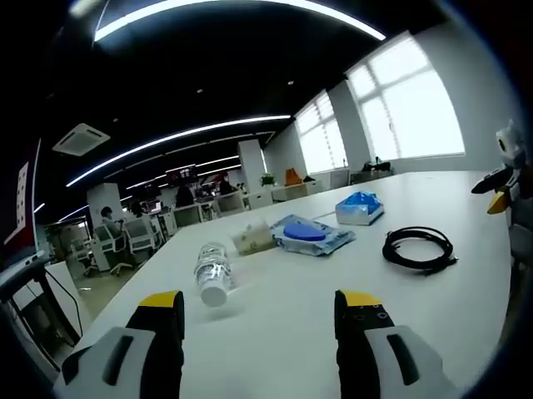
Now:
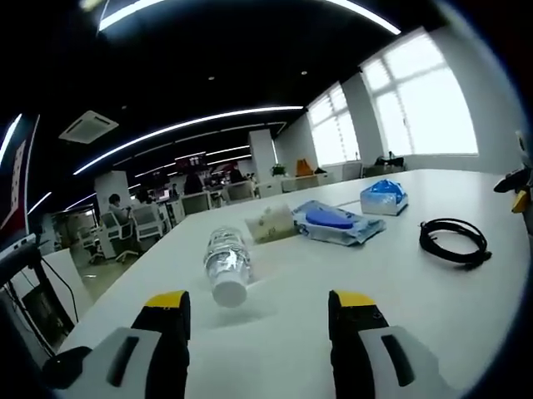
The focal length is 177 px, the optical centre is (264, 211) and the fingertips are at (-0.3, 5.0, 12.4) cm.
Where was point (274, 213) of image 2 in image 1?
[254, 229]
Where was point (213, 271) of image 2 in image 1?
[201, 280]
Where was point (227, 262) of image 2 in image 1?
[212, 272]
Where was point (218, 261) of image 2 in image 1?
[205, 272]
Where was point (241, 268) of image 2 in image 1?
[223, 277]
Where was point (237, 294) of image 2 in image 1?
[220, 297]
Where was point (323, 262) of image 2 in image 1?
[294, 270]
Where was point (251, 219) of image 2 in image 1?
[234, 235]
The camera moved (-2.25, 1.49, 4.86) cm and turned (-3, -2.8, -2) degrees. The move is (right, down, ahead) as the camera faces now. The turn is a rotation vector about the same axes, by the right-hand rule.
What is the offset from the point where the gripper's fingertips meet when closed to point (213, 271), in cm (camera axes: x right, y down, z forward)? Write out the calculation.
Match in image 1: (201, 280)
Lens distortion: small
Without the rotation = (201, 280) rotated by (3, 2.8, 2) degrees = (210, 267)
Parallax in y = 267 - 271 = -4 px, too small to triangulate
Depth by eye: about 17.0 cm
Right of the camera: about -5.2 cm
Down from the camera: about 6.2 cm
From the fingertips = (right, down, depth) - fingertips = (-5.2, 6.2, 17.0) - (-0.3, 5.0, 12.4) = (-4.9, 1.2, 4.6) cm
Is that point where the fingertips would close? no
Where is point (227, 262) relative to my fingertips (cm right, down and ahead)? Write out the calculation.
Match in image 1: (212, 272)
Lens distortion: small
Without the rotation = (212, 272) rotated by (3, 2.8, 2) degrees = (220, 259)
Parallax in x = 220 - 227 = -7 px, too small to triangulate
Depth by eye: about 18.0 cm
Right of the camera: about -3.9 cm
Down from the camera: about 5.4 cm
From the fingertips = (right, down, depth) - fingertips = (-3.9, 5.4, 18.0) - (-0.3, 5.0, 12.4) = (-3.6, 0.4, 5.6) cm
Is that point where the fingertips would close? no
